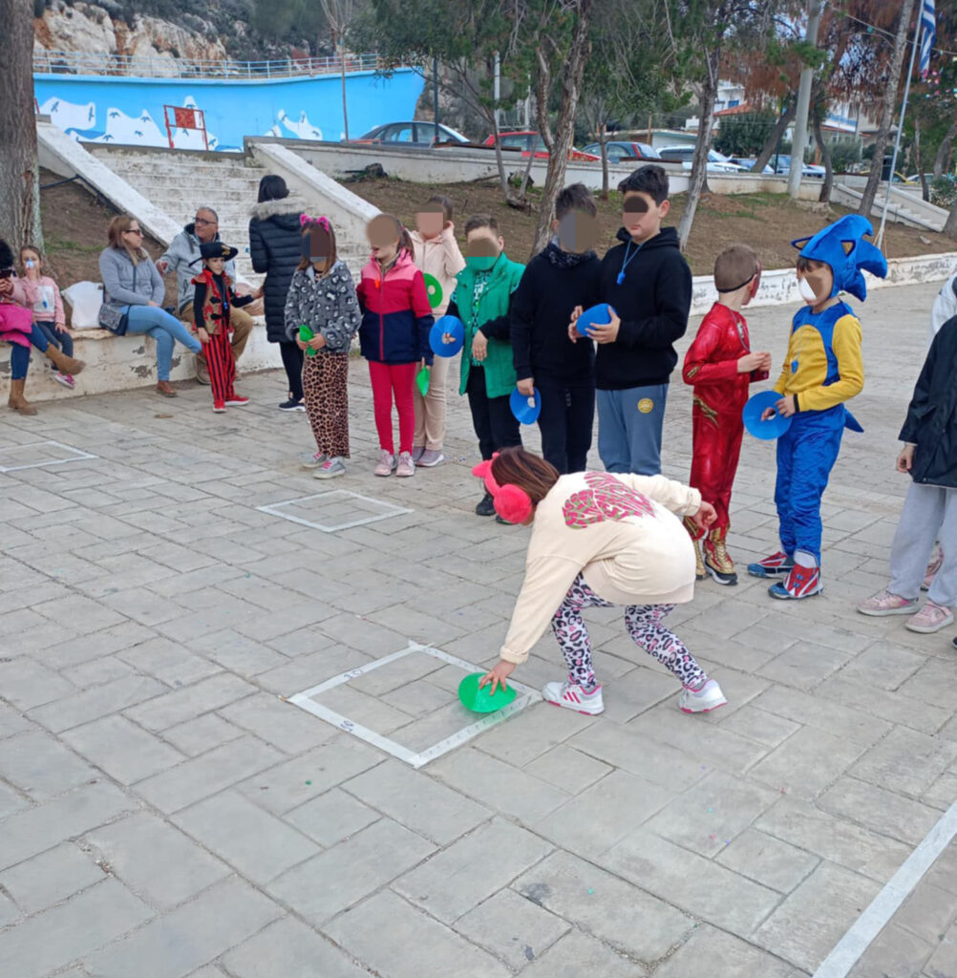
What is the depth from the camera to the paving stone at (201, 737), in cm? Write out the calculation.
Edges: (161, 735), (240, 734)
Real size parallel to the image plane ≈ 30.0 cm
Apparent size = √((240 - 161)² + (735 - 734)²) = 79 px
Focal length ≈ 920 px
Depth = focal length · real size / apparent size = 920 · 30.0 / 79 = 349.4 cm
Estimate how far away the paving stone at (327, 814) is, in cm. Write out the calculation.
Edges: (286, 817), (379, 815)
Real size parallel to the image plane ≈ 30.5 cm
Apparent size = √((379 - 286)² + (817 - 815)²) = 93 px
Depth = focal length · real size / apparent size = 920 · 30.5 / 93 = 301.7 cm
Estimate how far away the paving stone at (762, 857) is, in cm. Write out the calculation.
Edges: (729, 843), (805, 878)
Real size parallel to the image plane ≈ 26.0 cm
Apparent size = √((805 - 729)² + (878 - 843)²) = 84 px
Depth = focal length · real size / apparent size = 920 · 26.0 / 84 = 284.8 cm
